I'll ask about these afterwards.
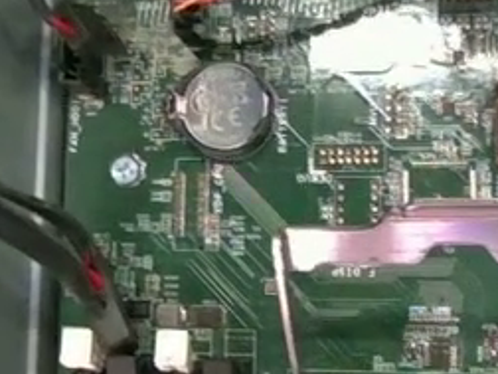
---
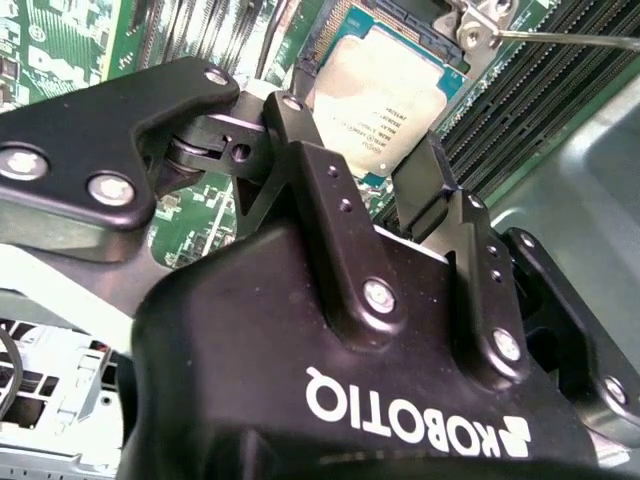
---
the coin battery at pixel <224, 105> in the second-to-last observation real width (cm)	2.2
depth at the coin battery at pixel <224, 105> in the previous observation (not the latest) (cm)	17.8
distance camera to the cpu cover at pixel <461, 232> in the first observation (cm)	12.6
